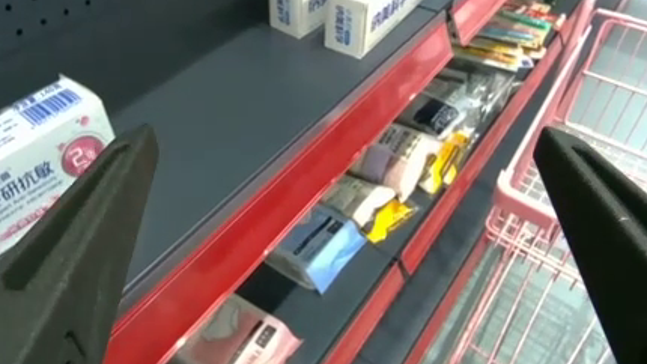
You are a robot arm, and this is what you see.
Depth reading at the grey shelf at column 208, row 142, in millimetres? Tell me briefly. Roughly 345 millimeters from the viewpoint.
For this image, determine the depth of point column 142, row 343. Answer in millimetres. Tell me briefly. 264 millimeters or so.
Checking: how far is point column 518, row 94 from my camera right now, in millimetres? Tell me briefly. 1079 millimeters or so.
What's the range from the camera to point column 593, row 345, in millimetres? Answer in a sentence. The camera is 1225 millimeters from point column 593, row 345.
For this image, determine the depth of point column 525, row 83. Answer in millimetres. Tell me briefly. Looks like 1104 millimeters.
Tell me how far into the scene point column 319, row 68 sits, measured from the camera. Answer in millimetres. Tell me briefly. Around 410 millimeters.
How far off is point column 646, row 223 from whoever took this picture, in millimetres? Tell me briefly. Depth: 98 millimeters.
